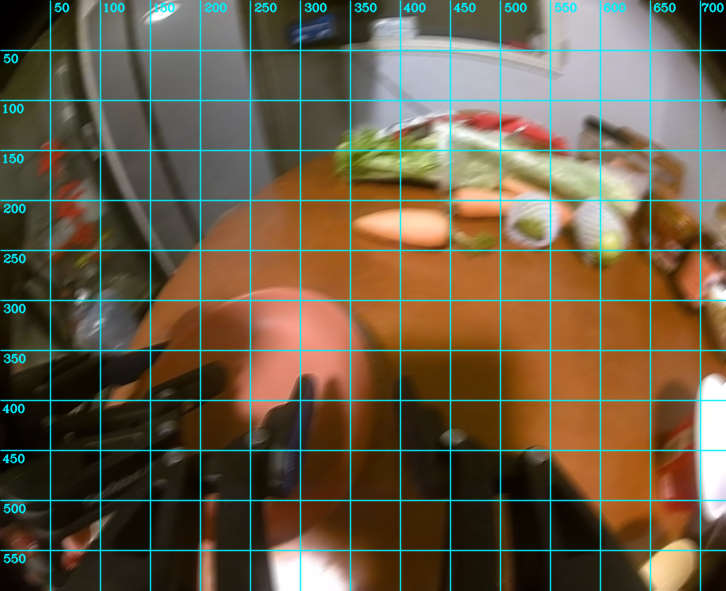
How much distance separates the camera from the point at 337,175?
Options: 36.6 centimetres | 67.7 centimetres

36.6 centimetres

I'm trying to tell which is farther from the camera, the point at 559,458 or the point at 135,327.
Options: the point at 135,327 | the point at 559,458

the point at 135,327

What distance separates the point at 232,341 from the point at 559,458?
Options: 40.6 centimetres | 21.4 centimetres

21.4 centimetres

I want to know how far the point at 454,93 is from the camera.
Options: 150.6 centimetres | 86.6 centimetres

86.6 centimetres

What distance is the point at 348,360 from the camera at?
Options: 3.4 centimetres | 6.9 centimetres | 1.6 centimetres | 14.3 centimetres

14.3 centimetres

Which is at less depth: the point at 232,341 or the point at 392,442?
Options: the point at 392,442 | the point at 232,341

the point at 392,442

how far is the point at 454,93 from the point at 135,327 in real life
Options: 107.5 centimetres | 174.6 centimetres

174.6 centimetres

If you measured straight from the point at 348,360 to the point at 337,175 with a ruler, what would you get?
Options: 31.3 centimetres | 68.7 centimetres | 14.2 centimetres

31.3 centimetres

